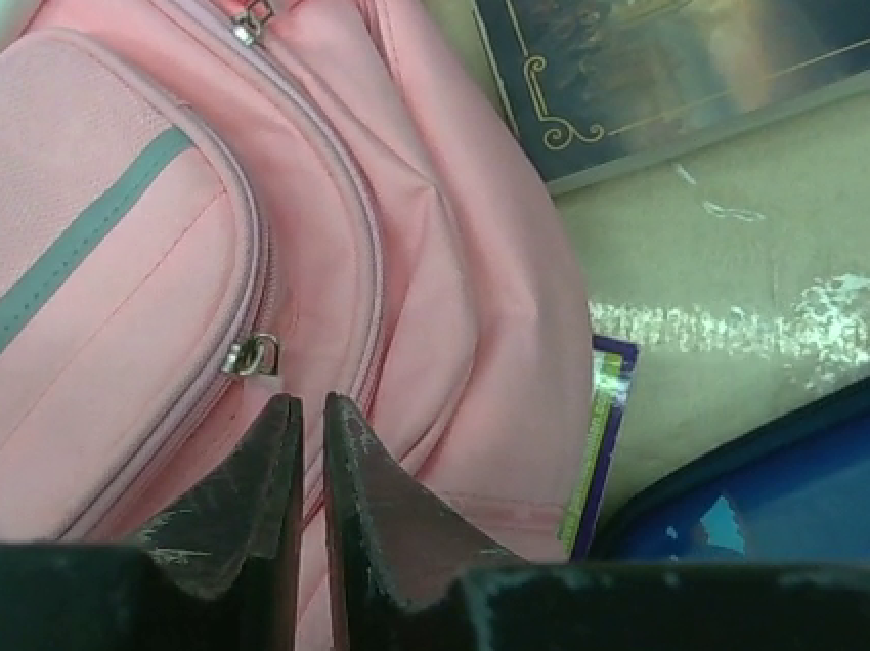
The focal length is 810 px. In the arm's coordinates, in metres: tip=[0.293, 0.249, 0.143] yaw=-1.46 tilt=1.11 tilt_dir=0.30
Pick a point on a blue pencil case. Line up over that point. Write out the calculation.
Blue pencil case: pixel (848, 478)
Spot straight below the gripper: (309, 412)
Error right in the picture ≈ 0.104 m
Error up in the picture ≈ -0.013 m
Picture right, in the arm's axes = (cos(yaw), sin(yaw)) = (cos(-1.46), sin(-1.46)) = (0.111, -0.994)
Picture up, in the arm's axes = (-sin(yaw), cos(yaw)) = (0.994, 0.111)
Move = error right × picture right + error up × picture up = 0.104 × (0.111, -0.994) + (-0.013) × (0.994, 0.111) = (-0.001, -0.105) m
New position = tip + move = (0.293, 0.249) + (-0.001, -0.105) = (0.292, 0.144) m
Length of the move = √((-0.001)² + (-0.105)²) = 0.105 m
Lined up already (within 0.02 m)? 0.105 ≥ 0.02, so no
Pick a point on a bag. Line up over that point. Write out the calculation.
Bag: pixel (66, 144)
Spot straight below the gripper: (309, 412)
Error right in the picture ≈ -0.086 m
Error up in the picture ≈ 0.079 m
Picture right, in the arm's axes = (cos(yaw), sin(yaw)) = (cos(-1.46), sin(-1.46)) = (0.111, -0.994)
Picture up, in the arm's axes = (-sin(yaw), cos(yaw)) = (0.994, 0.111)
Move = error right × picture right + error up × picture up = -0.086 × (0.111, -0.994) + 0.079 × (0.994, 0.111) = (0.069, 0.094) m
New position = tip + move = (0.293, 0.249) + (0.069, 0.094) = (0.362, 0.343) m
Length of the move = √(0.069² + 0.094²) = 0.117 m
Lined up already (within 0.02 m)? 0.117 ≥ 0.02, so no
